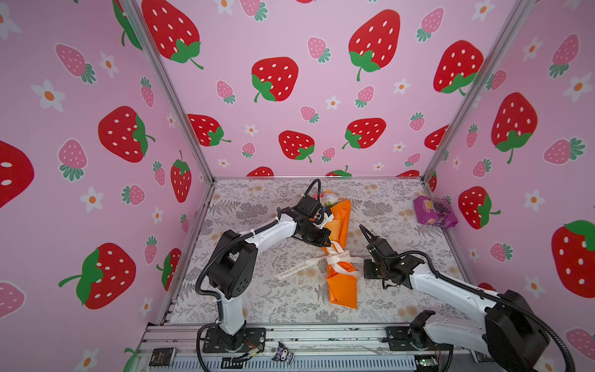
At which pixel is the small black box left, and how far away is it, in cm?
(160, 356), 70.6 cm
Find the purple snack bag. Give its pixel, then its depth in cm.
(434, 212), 102.1 cm
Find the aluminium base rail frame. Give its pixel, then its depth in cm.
(165, 347), 73.3 cm
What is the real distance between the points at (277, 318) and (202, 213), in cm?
64.8
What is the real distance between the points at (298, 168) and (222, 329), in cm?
81.8
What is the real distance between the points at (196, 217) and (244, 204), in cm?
24.8
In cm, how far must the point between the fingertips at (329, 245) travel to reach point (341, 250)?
4.7
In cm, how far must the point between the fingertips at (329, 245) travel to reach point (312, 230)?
13.9
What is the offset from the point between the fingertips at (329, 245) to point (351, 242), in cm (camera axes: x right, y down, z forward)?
10.8, 1.0, 11.1
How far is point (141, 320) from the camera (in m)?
0.766
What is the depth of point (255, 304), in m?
0.829
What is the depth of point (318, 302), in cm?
83.9
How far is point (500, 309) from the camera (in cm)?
45.7
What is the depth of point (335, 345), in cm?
74.8
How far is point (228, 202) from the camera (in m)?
1.136
